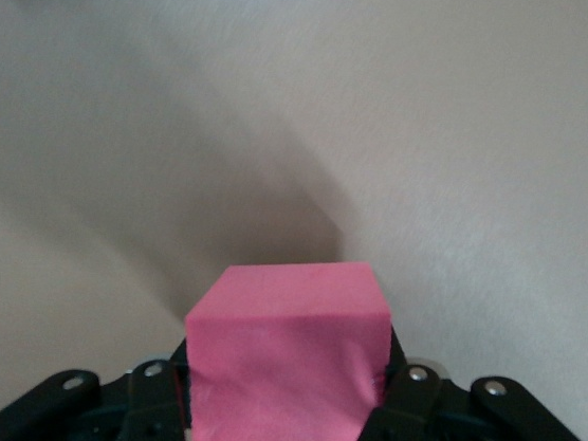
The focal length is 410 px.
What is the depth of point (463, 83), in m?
0.18
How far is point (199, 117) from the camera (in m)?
0.18
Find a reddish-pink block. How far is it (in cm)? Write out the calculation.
Position in the image: (289, 341)
Edges: (187, 351), (388, 351)
Size in the image = 388 - 187 = 201 px
True size: about 5.7 cm
Depth = focal length * true size / size in the image = 410 * 5.7 / 201 = 11.6 cm
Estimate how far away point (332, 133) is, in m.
0.18
